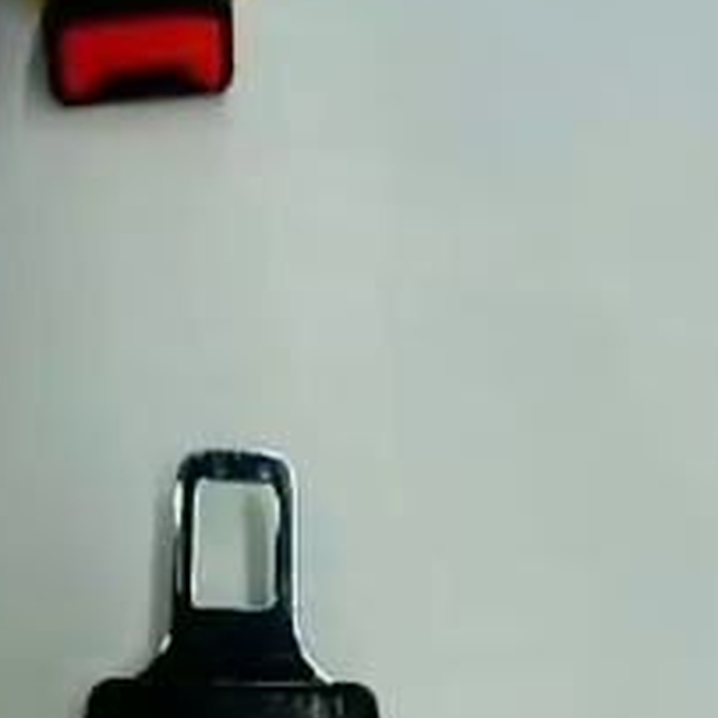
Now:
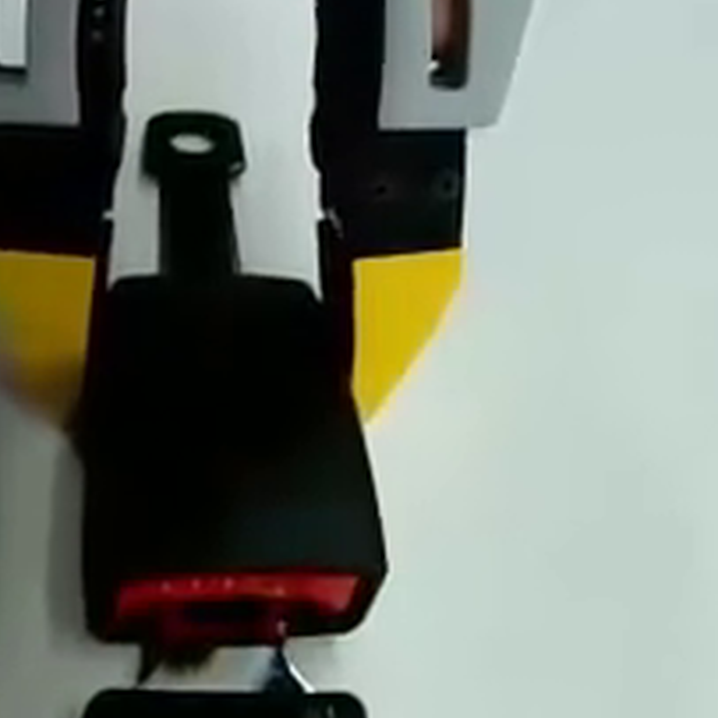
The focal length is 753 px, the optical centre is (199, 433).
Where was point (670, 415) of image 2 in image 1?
[492, 7]
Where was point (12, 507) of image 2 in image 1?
[8, 65]
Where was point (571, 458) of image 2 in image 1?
[407, 20]
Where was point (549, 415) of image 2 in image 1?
[389, 1]
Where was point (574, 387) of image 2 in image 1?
out of view
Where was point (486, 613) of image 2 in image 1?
[347, 89]
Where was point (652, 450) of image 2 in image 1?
[477, 21]
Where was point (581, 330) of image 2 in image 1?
out of view
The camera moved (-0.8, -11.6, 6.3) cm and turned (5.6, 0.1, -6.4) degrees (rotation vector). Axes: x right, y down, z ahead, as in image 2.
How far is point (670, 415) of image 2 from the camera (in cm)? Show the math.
In image 1: (492, 7)
Lens distortion: too large to triangulate
Depth by eye ~ 18.0 cm
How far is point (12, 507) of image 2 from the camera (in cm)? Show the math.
In image 1: (8, 65)
Lens distortion: too large to triangulate
Depth by eye ~ 15.7 cm
